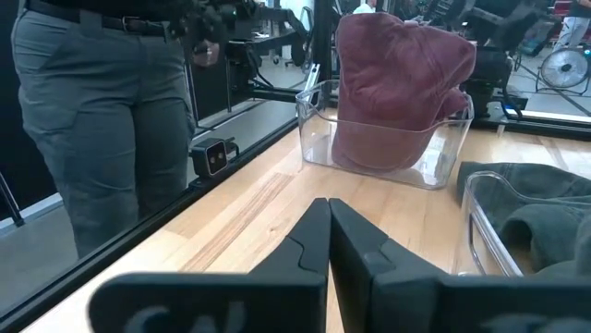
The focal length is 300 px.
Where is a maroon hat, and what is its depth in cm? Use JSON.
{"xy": [407, 61], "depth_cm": 38.1}
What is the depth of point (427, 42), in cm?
37.0
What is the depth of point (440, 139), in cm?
41.1
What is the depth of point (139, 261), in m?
0.310
